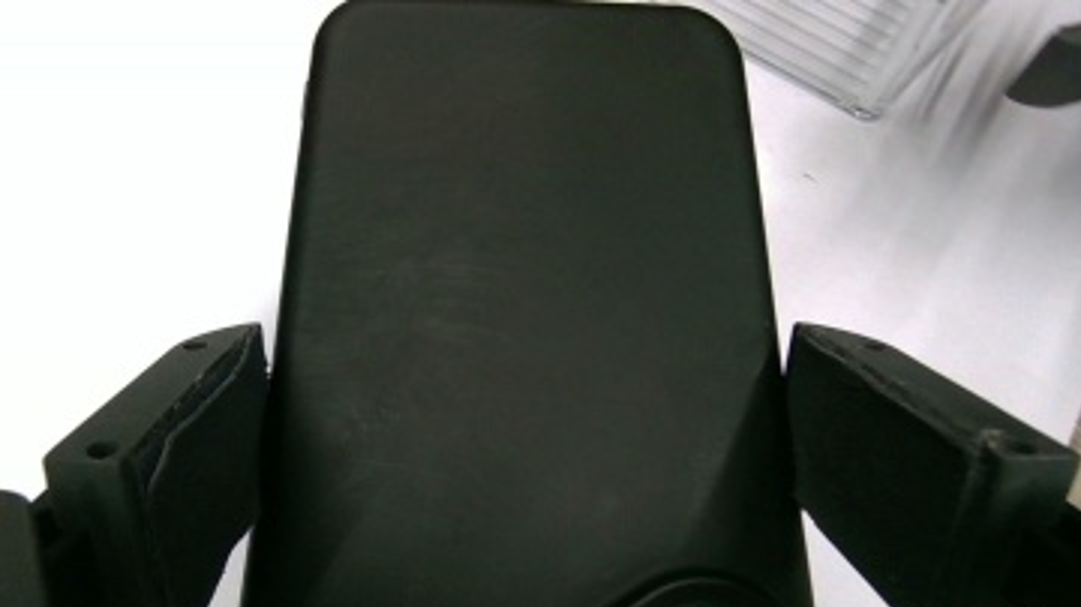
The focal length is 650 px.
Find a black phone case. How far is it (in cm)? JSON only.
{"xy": [529, 503], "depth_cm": 8.3}
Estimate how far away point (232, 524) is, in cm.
7.8
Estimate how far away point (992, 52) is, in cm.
28.8
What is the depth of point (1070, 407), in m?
0.23
